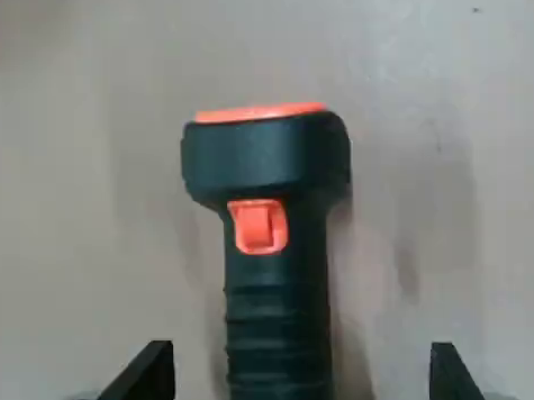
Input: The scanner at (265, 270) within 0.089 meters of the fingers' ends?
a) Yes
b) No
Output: a)
